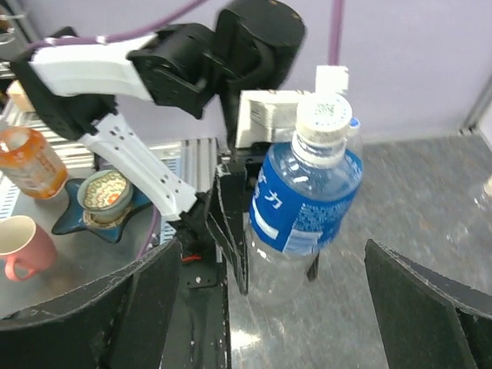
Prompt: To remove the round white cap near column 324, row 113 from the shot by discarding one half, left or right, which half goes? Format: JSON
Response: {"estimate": "right"}

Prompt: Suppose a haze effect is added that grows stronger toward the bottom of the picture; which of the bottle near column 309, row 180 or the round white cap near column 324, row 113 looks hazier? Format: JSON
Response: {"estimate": "the bottle"}

